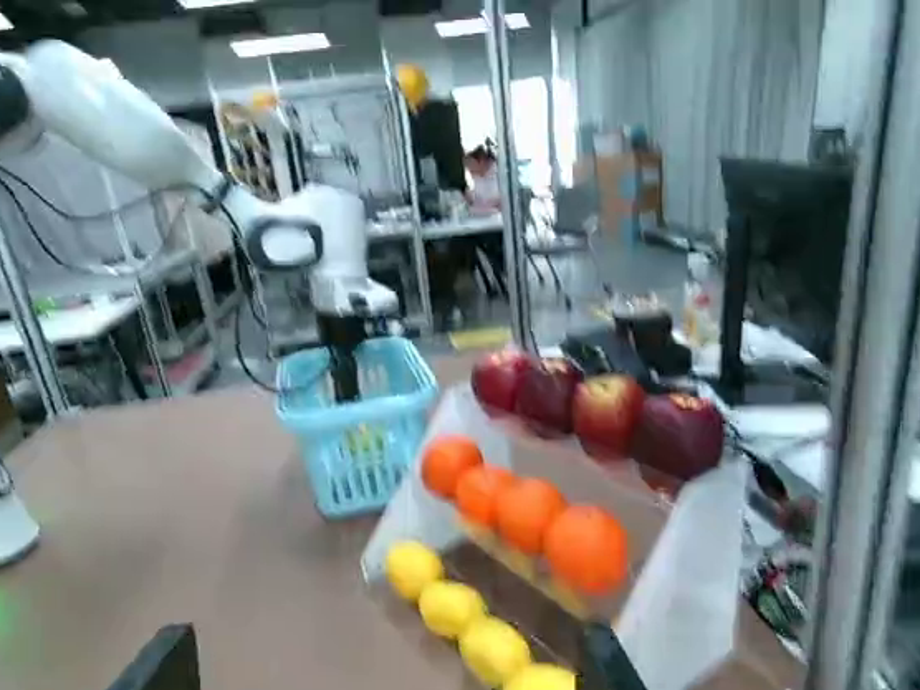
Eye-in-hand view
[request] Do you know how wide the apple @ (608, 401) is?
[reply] To fit around the apple @ (608, 401), the fingers should spread 0.062 m.
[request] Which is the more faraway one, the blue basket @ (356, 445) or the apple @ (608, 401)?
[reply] Out of the blue basket @ (356, 445) and the apple @ (608, 401), the one further from the camera is the blue basket.
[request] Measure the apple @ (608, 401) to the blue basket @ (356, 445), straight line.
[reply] The distance separating the apple @ (608, 401) and the blue basket @ (356, 445) is roughly 0.390 m.
